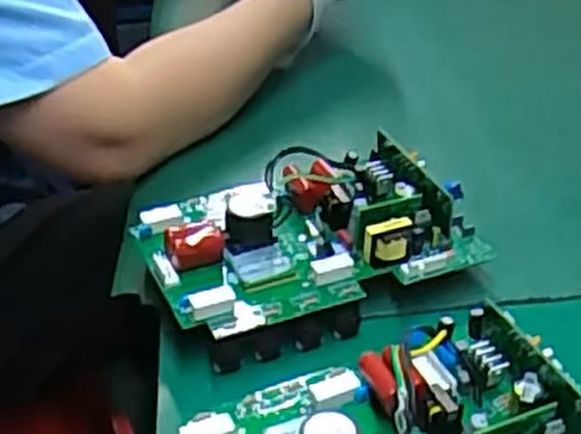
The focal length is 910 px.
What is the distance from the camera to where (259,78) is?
69.1 cm

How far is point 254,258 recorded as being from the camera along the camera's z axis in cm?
48.6

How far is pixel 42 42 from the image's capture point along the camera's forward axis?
56.9 cm

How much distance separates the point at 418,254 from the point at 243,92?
9.79 inches

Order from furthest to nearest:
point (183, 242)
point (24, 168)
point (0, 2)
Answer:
point (24, 168)
point (0, 2)
point (183, 242)

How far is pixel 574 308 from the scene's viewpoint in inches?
19.85

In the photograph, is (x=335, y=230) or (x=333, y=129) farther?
(x=333, y=129)

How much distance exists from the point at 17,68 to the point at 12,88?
0.013 metres

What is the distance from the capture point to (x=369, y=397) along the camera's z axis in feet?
1.300

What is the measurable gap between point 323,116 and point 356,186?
186mm

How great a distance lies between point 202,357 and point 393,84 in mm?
351

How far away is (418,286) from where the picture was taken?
0.499 metres

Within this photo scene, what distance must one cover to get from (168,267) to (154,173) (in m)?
0.156

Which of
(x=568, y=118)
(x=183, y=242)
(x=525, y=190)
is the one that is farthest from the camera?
(x=568, y=118)

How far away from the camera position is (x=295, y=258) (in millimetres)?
495

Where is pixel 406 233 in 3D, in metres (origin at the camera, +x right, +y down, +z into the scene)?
(0.063, 0.009, 0.496)

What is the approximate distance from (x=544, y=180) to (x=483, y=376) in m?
0.249

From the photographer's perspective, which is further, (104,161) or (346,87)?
(346,87)

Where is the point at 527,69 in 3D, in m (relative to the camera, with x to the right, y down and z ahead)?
(0.206, -0.128, 0.789)

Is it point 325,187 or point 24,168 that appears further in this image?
point 24,168

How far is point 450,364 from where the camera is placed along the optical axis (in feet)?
1.374

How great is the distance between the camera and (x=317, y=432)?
35.4 cm

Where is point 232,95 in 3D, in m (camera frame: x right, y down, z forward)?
(-0.044, -0.091, 0.687)
